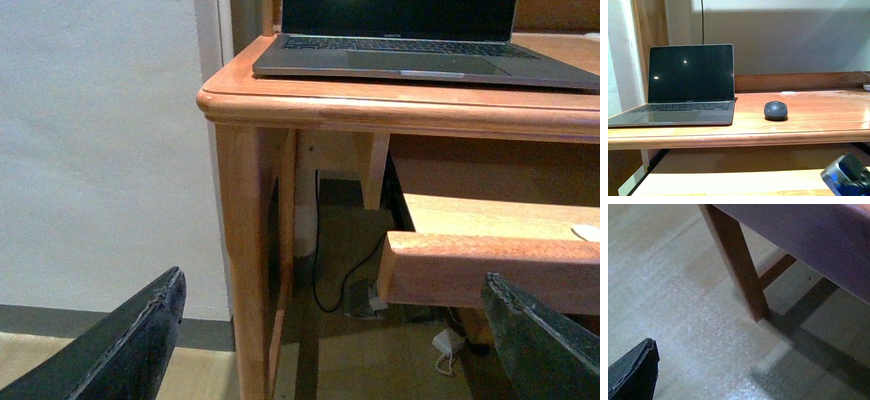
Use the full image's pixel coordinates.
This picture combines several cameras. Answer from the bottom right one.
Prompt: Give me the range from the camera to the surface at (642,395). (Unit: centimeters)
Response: 9.3 centimeters

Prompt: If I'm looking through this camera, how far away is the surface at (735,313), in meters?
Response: 0.949 meters

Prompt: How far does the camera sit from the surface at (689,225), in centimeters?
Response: 119.6 centimeters

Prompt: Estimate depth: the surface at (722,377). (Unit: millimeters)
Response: 857 millimeters

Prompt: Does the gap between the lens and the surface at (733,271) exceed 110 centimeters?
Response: No

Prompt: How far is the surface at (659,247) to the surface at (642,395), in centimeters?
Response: 112.1 centimeters

